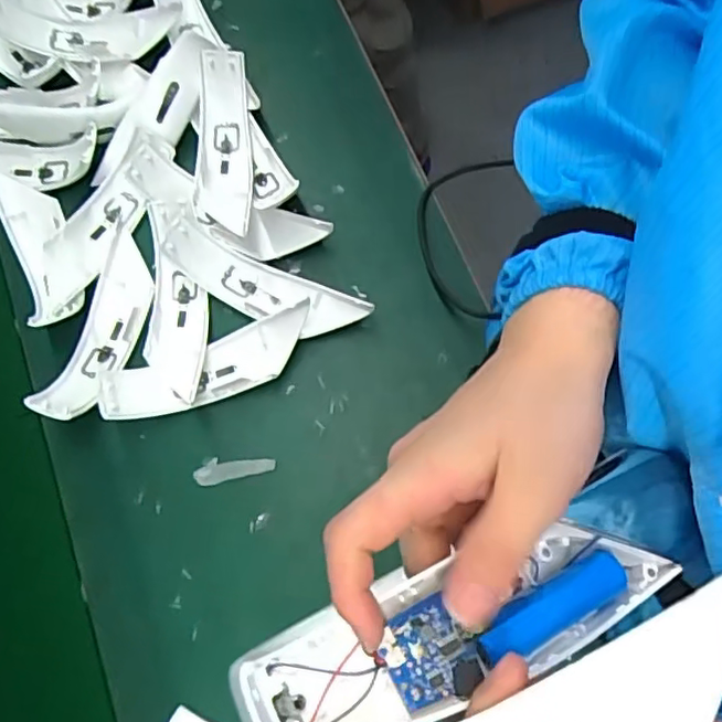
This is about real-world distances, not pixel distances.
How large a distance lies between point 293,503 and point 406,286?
209 millimetres

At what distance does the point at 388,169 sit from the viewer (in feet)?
2.015

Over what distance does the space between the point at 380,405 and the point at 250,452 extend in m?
0.114

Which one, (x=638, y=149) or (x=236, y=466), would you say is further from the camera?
(x=236, y=466)

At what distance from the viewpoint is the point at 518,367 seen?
0.876ft

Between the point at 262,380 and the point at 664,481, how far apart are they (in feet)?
1.110

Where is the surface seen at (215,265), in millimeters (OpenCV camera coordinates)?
(-126, -83, 582)

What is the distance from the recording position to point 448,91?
1579mm

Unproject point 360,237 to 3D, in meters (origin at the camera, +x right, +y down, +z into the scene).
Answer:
(0.000, -0.110, 0.601)

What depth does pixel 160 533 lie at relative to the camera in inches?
21.19

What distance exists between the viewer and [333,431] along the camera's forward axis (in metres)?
0.553

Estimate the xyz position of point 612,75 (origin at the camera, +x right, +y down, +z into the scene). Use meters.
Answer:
(0.107, -0.122, 0.285)

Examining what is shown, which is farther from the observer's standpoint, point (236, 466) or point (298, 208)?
point (298, 208)

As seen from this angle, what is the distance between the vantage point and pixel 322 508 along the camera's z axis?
0.542 metres

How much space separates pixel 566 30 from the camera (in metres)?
1.617

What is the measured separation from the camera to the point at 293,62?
2.153 ft

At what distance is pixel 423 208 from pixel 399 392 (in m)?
0.171

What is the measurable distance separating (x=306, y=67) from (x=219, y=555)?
463mm

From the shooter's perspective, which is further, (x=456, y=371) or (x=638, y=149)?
(x=456, y=371)

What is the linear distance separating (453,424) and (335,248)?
14.62 inches

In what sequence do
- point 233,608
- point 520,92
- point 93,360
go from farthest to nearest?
point 520,92 > point 93,360 > point 233,608

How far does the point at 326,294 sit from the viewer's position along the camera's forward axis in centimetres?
56.9

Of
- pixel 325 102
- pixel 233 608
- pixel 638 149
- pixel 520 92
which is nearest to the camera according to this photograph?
pixel 638 149
